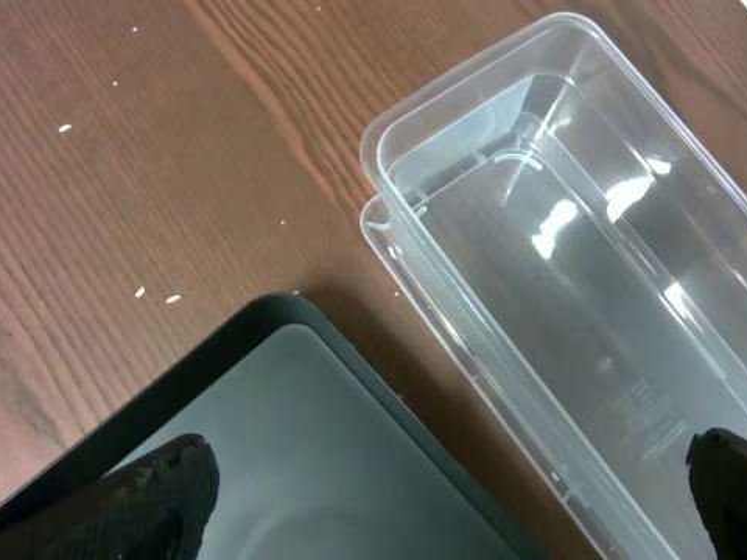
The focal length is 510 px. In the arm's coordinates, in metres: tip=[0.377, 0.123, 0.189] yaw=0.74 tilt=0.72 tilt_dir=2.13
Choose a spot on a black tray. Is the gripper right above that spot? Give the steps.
Black tray: at (136, 428)
Spot straight below the gripper: (390, 426)
Gap right in the image ≈ -0.128 m
Gap up in the image ≈ -0.002 m
Image right, in the arm's axes = (cos(yaw), sin(yaw)) = (cos(0.74), sin(0.74)) = (0.738, 0.674)
Image up, in the arm's axes = (-sin(yaw), cos(yaw)) = (-0.674, 0.738)
Move = gap right × image right + gap up × image up = -0.128 × (0.738, 0.674) + (-0.002) × (-0.674, 0.738) = (-0.093, -0.088) m
New position = tip + move = (0.377, 0.123) + (-0.093, -0.088) = (0.284, 0.035) m
Distance to move = √((-0.093)² + (-0.088)²) = 0.128 m
Lined up (within 0.02 m)? 0.128 ≥ 0.02, so no
